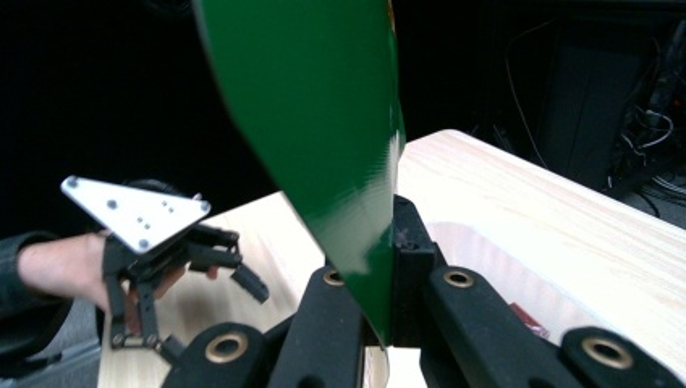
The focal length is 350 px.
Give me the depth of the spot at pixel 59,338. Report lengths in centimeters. 121.3 cm.
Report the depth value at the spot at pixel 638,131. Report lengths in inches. 53.0 in.
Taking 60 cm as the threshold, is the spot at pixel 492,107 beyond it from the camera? Yes.
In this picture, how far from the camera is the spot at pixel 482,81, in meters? 1.379 m.
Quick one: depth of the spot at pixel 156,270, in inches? 11.2 in.
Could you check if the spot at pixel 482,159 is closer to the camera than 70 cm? Yes.
